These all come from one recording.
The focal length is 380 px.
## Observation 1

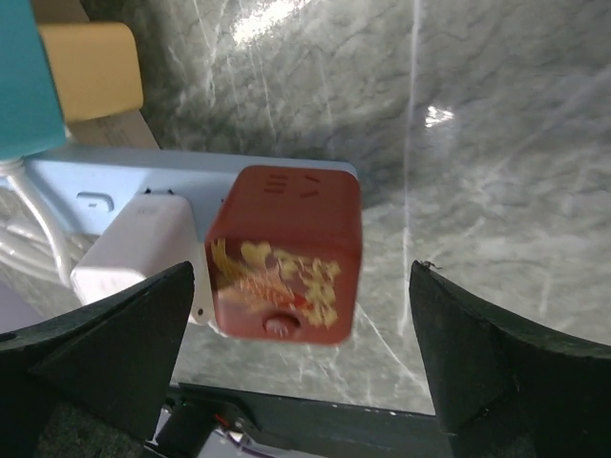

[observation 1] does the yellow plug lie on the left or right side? left
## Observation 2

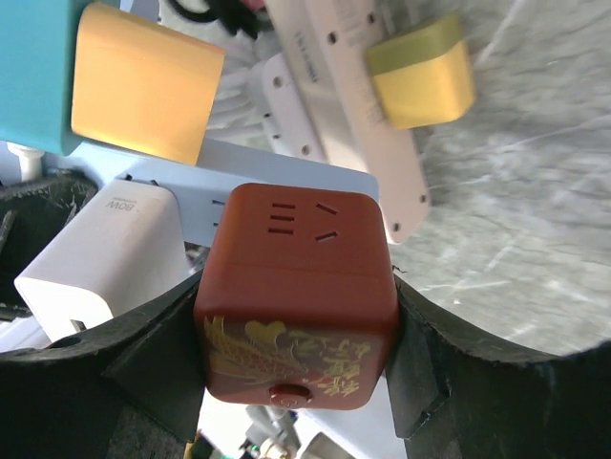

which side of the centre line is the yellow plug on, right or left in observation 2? right
